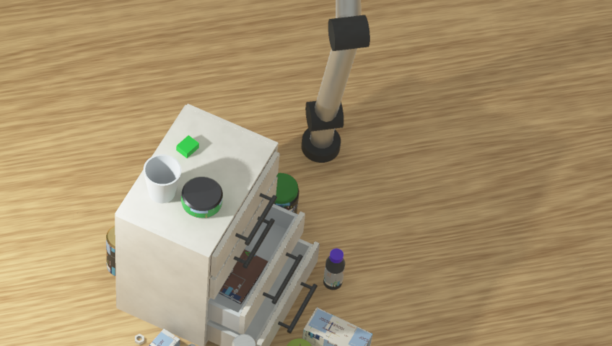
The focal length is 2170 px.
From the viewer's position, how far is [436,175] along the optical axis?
499.8cm

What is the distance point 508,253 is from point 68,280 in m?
0.987

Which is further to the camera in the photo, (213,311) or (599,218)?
(599,218)

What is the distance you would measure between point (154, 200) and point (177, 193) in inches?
2.08

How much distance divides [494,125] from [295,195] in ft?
1.888

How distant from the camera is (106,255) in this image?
4762 mm

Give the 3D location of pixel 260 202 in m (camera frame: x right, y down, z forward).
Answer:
(-0.096, 0.063, 4.603)

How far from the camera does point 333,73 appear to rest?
15.251ft

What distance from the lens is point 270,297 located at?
4.619m

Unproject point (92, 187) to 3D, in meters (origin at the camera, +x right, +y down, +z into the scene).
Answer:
(-0.485, 0.032, 4.918)

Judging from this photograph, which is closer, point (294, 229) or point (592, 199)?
point (294, 229)

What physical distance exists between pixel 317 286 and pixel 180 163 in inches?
17.80

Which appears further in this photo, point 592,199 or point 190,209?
point 592,199

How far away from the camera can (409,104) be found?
5.107 meters

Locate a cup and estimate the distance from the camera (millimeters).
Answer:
(162, 177), 4479 millimeters

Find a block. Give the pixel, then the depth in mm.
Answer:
[188,146], 4526 mm

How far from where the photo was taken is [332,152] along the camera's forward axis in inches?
195.87

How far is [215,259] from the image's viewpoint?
174.09 inches

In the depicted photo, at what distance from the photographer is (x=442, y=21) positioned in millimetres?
5255
